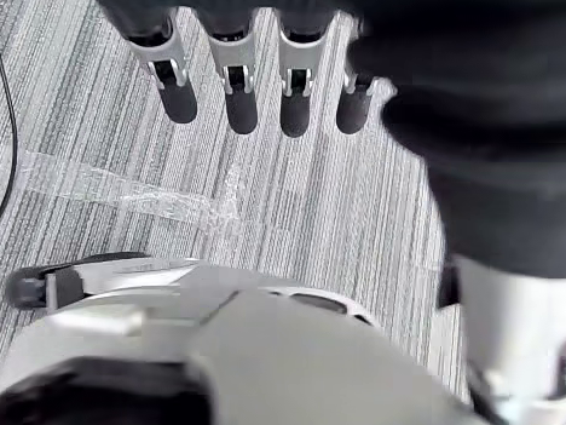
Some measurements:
Input: Give me the range from the camera to the spot at (385, 160). Give it in inches. Tell me briefly.
Output: That's 31.0 inches.
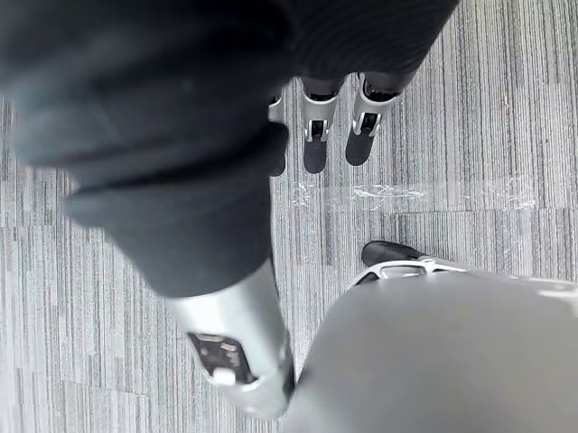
Input: Give me the range from the camera to the spot at (528, 260). Give it in inches. Tell me briefly.
Output: That's 19.0 inches.
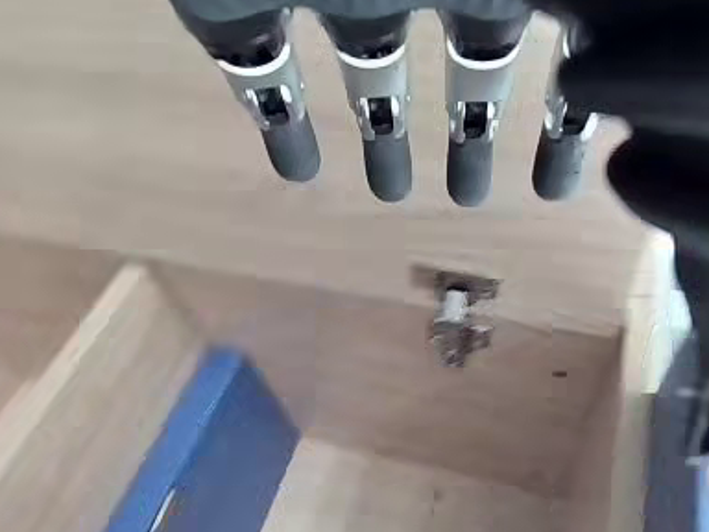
Input: Give me the range from the camera to the spot at (589, 242). Give it in inches. Tell me briefly.
Output: That's 11.6 inches.
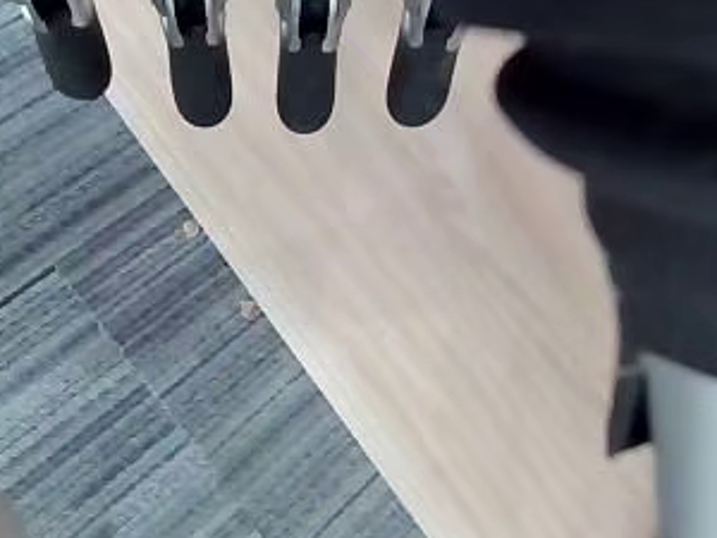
Input: Give me the range from the camera to the spot at (424, 288). Give it in inches. Tell me briefly.
Output: That's 24.1 inches.
